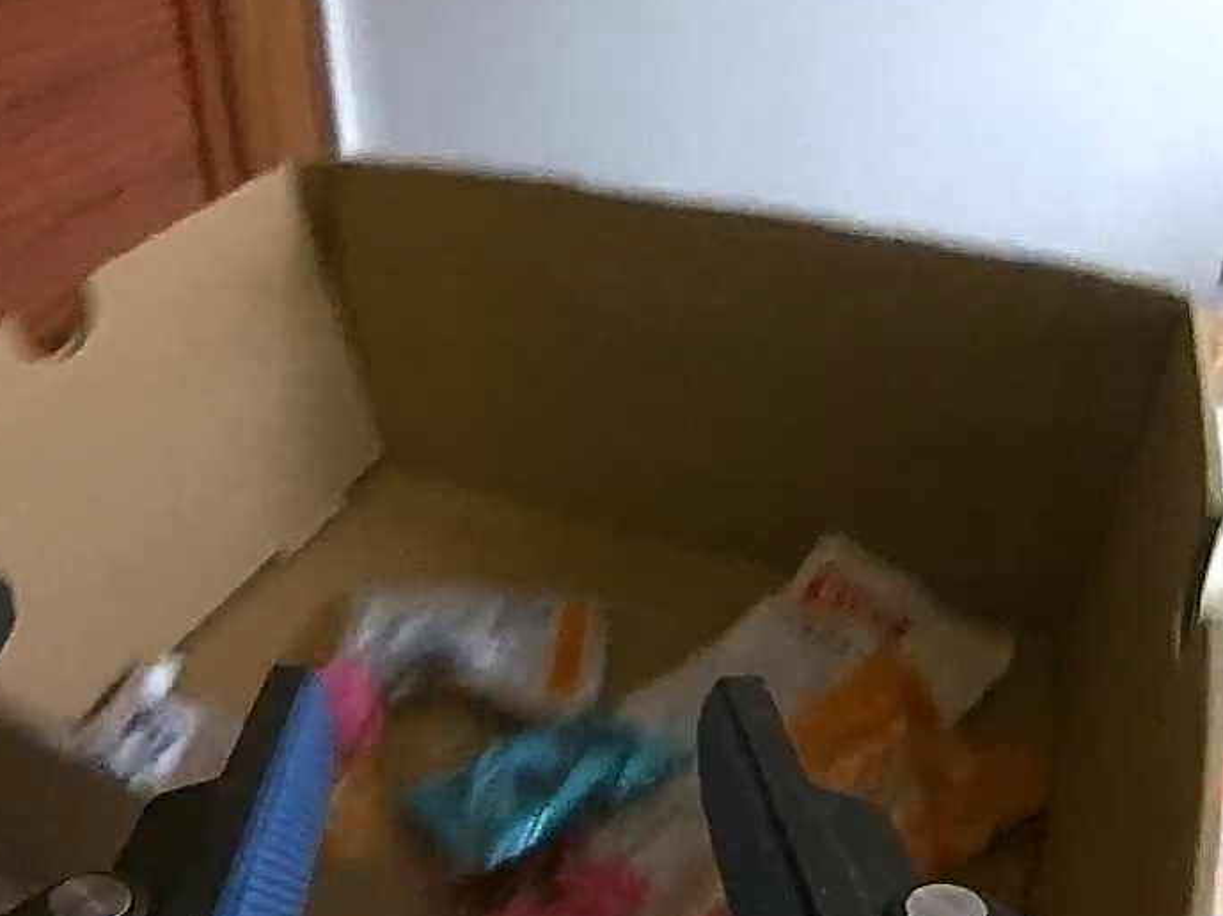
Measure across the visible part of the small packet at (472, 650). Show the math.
Physical size ~ 8.1 cm
Opposite edges: (342, 637), (604, 665)
Size in the image = sqrt((604 - 342)**2 + (665 - 637)**2) = 263 px
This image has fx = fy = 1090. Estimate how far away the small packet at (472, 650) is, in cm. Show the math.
Depth = focal length * physical size / size in the image = 1090 * 8.1 / 263 = 33.6 cm
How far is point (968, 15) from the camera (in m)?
1.67
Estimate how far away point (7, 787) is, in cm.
19.4
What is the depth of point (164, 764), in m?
0.28
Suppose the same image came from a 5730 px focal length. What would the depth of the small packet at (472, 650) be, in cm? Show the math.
Depth = focal length * physical size / size in the image = 5730 * 8.1 / 263 = 176.5 cm
